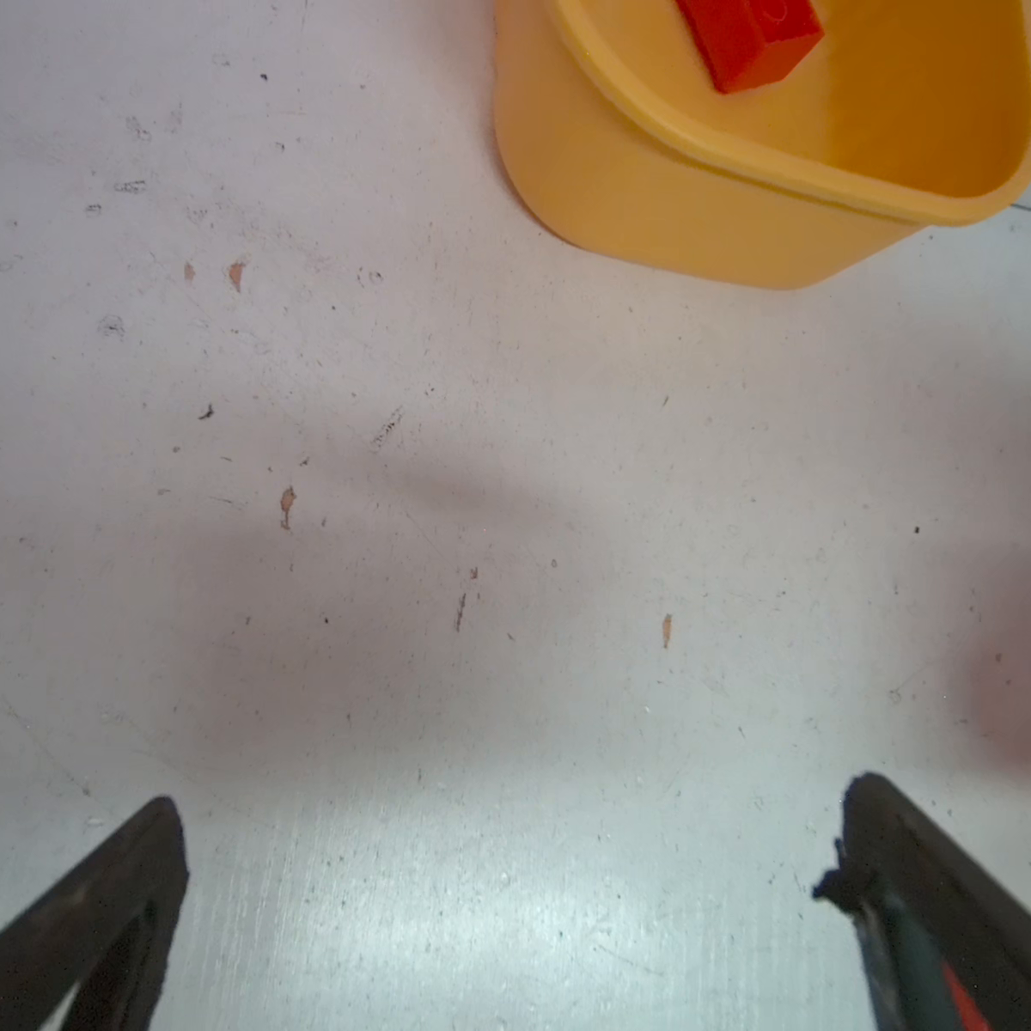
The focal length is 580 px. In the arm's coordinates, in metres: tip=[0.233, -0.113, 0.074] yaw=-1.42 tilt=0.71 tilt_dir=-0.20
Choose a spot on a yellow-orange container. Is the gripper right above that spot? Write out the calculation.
Yellow-orange container: pixel (753, 187)
Spot straight below the gripper: (386, 755)
Offset right in the image: about 0.081 m
Offset up in the image: about 0.134 m
Image right, in the arm's axes = (cos(yaw), sin(yaw)) = (cos(-1.42), sin(-1.42)) = (0.150, -0.989)
Image up, in the arm's axes = (-sin(yaw), cos(yaw)) = (0.989, 0.150)
Move = offset right * image right + offset up * image up = 0.081 * (0.150, -0.989) + 0.134 * (0.989, 0.150) = (0.145, -0.060) m
Goal = tip + move = (0.233, -0.113) + (0.145, -0.060) = (0.378, -0.173) m
Length of the move = sqrt(0.145^2 + (-0.060)^2) = 0.157 m
Lined up (within 0.02 m)? 0.157 >= 0.02, so no
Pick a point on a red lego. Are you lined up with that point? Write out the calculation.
Red lego: pixel (753, 37)
Spot straight below the gripper: (386, 755)
Offset right in the image: about 0.117 m
Offset up in the image: about 0.218 m
Image right, in the arm's axes = (cos(yaw), sin(yaw)) = (cos(-1.42), sin(-1.42)) = (0.150, -0.989)
Image up, in the arm's axes = (-sin(yaw), cos(yaw)) = (0.989, 0.150)
Move = offset right * image right + offset up * image up = 0.117 * (0.150, -0.989) + 0.218 * (0.989, 0.150) = (0.233, -0.083) m
Goal = tip + move = (0.233, -0.113) + (0.233, -0.083) = (0.466, -0.196) m
Length of the move = sqrt(0.233^2 + (-0.083)^2) = 0.247 m
Lined up (within 0.02 m)? 0.247 >= 0.02, so no
